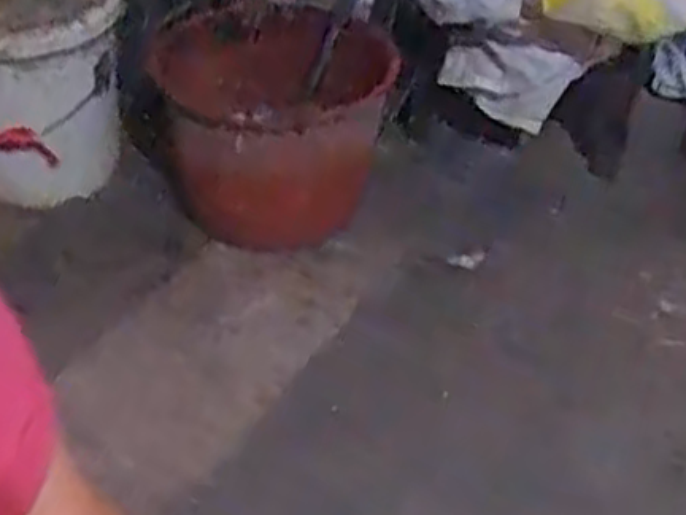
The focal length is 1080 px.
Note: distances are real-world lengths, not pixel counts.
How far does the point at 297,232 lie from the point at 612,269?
433mm

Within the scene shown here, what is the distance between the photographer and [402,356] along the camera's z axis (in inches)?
55.81

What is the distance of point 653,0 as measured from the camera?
4.462ft

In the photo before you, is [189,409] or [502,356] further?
[502,356]

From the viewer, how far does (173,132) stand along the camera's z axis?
1474 millimetres

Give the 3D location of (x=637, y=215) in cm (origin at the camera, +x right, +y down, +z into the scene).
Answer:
(40.7, -5.8, 152.6)

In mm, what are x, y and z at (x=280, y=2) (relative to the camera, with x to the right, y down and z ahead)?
(-90, -364, 1546)

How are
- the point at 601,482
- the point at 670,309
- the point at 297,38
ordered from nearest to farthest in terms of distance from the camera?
the point at 601,482, the point at 670,309, the point at 297,38

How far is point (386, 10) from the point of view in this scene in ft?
5.290

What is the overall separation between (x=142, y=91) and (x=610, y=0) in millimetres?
632

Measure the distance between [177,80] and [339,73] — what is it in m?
0.243

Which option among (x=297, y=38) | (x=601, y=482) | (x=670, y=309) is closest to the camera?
(x=601, y=482)

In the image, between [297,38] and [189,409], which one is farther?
[297,38]

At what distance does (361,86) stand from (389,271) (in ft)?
0.883

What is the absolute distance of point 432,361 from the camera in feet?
4.703

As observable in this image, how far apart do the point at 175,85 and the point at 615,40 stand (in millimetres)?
584

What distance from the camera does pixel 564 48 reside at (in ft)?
4.932

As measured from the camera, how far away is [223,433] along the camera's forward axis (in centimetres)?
125.2

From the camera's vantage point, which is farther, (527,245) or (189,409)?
(527,245)

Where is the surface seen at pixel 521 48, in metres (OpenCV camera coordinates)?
(0.247, -0.289, 1.517)

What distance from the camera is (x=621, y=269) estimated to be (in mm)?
1525

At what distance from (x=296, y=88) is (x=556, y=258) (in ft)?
1.409

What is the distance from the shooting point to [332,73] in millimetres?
1543
